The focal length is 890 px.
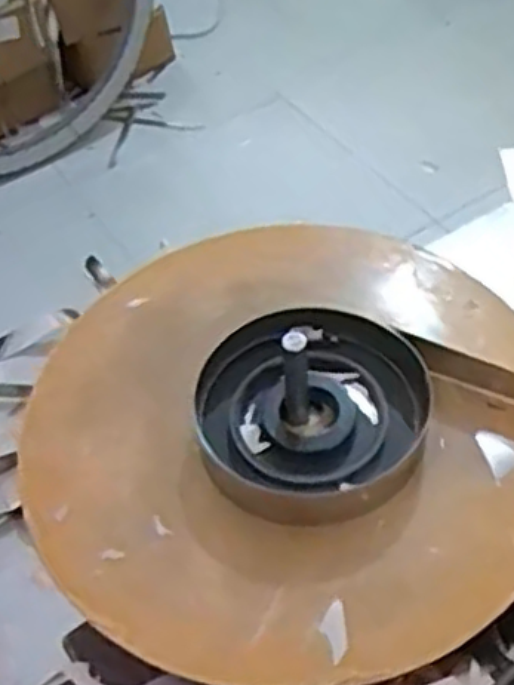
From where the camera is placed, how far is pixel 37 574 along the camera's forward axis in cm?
148.1

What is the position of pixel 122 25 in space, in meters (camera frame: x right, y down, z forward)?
(-0.326, -0.774, 2.175)

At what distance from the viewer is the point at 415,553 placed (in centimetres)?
58.3

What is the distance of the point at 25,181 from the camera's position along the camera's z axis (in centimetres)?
208.0

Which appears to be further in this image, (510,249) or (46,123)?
(46,123)

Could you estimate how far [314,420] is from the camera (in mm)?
670

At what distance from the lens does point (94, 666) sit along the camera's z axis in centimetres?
61.2

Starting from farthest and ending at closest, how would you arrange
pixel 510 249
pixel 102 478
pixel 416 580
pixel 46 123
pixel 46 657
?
pixel 46 123, pixel 46 657, pixel 510 249, pixel 102 478, pixel 416 580

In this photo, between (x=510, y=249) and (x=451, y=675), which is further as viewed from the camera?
(x=510, y=249)

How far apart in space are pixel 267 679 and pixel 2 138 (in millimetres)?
1815

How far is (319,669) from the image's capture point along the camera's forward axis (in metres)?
0.551

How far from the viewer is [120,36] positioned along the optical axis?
85.12 inches

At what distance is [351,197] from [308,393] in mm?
1651

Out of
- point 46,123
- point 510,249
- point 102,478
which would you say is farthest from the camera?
point 46,123

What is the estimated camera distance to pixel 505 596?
55.9 cm

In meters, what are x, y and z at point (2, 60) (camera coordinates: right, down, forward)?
(-0.578, -0.648, 2.076)

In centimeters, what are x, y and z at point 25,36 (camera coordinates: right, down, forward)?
(-52.2, -70.0, 206.0)

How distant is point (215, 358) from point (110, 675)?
0.223 meters

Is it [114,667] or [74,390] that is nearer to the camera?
[114,667]

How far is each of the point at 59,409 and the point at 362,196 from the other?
65.82 inches

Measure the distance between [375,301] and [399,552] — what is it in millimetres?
229

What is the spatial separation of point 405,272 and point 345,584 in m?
0.282

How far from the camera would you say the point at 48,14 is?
6.695 feet
